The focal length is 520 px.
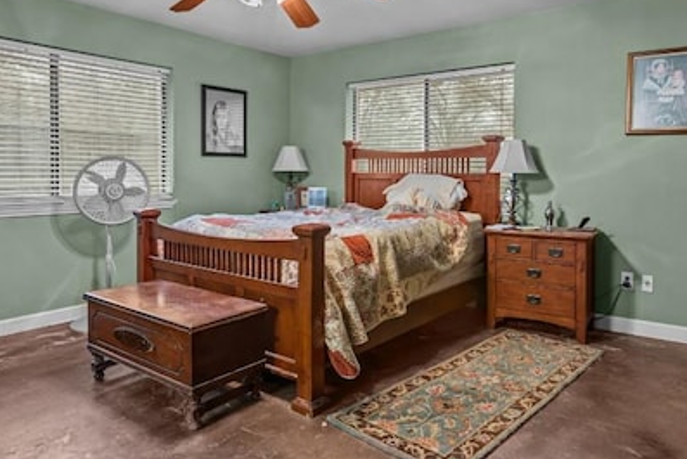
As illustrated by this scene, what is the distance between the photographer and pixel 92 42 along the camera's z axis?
3.93 metres

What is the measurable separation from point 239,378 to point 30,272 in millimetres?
2179

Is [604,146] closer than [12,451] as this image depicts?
No

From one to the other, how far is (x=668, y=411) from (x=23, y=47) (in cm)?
445

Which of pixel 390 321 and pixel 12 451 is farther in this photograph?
pixel 390 321

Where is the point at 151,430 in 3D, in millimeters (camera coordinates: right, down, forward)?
(-811, 846, 2384)

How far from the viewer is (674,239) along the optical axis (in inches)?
130

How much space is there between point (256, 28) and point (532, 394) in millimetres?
3497

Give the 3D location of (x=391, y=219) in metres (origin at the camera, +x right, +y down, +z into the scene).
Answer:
(0.35, -0.08, 3.66)

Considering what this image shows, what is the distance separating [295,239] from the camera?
2536 millimetres

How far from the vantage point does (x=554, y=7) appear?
3612 millimetres

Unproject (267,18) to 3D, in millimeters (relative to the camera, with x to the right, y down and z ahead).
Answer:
(-601, -1692, 4048)

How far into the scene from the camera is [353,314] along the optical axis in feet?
8.65

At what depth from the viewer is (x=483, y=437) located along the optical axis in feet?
7.29

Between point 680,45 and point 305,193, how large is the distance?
11.3 ft

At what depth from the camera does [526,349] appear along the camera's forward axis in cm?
324

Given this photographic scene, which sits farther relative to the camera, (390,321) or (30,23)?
(30,23)

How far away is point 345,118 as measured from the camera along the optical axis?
5.06 meters

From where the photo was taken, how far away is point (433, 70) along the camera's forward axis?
173 inches

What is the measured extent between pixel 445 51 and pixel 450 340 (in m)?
2.42

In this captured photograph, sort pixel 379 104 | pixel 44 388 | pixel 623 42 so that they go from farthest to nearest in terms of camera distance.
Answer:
pixel 379 104 > pixel 623 42 > pixel 44 388

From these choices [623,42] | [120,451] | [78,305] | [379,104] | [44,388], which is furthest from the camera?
[379,104]

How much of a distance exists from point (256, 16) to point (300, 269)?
2476 millimetres
